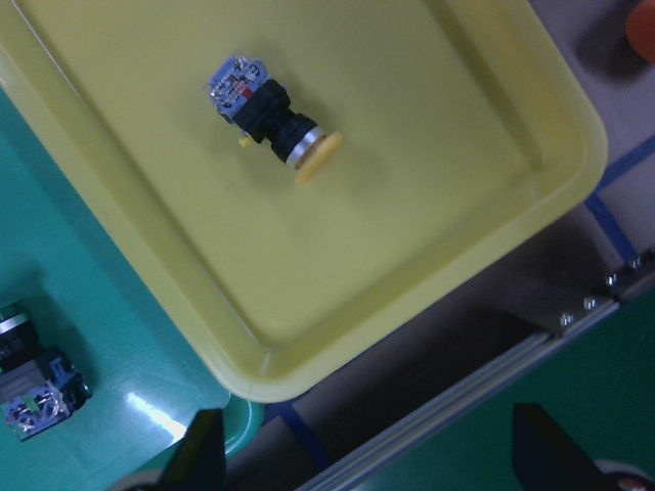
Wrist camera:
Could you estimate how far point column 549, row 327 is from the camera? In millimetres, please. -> 245 mm.
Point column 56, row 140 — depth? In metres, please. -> 0.253 m.
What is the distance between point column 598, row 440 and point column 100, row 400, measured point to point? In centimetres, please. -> 28.2 cm.
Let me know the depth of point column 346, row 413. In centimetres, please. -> 30.0 cm.
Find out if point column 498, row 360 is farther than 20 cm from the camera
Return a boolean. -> True
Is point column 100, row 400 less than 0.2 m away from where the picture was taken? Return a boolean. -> False
